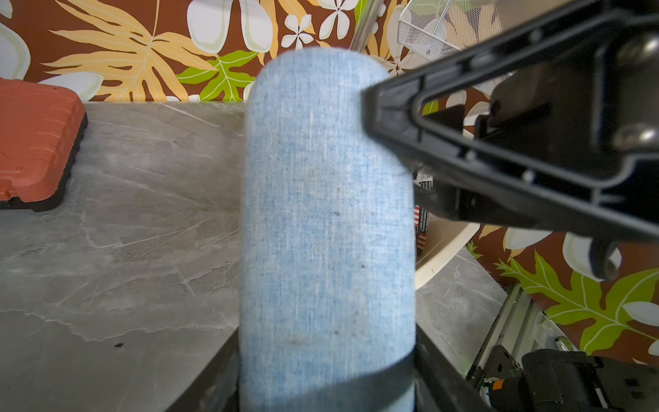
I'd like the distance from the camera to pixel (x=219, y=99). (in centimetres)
That's 59.1 centimetres.

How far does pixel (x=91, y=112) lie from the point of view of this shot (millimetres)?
That's 408 millimetres.

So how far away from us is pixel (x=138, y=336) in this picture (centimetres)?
Estimated at 25.4 centimetres.

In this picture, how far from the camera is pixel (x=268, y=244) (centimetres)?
That's 6.5 centimetres.

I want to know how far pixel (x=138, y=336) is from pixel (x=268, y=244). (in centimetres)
They're about 29.9 centimetres apart.

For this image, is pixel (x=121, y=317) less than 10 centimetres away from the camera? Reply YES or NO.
NO

